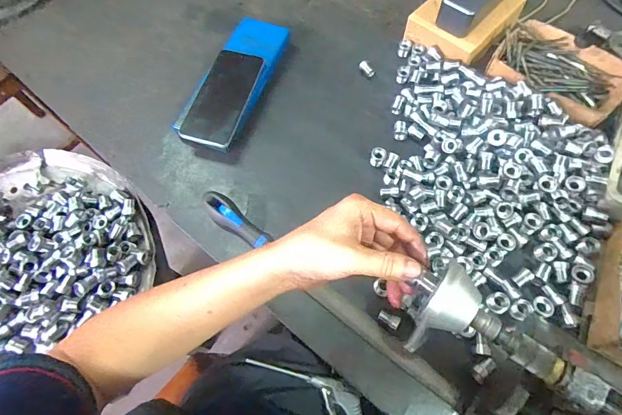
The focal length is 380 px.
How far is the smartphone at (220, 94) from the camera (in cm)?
55.4
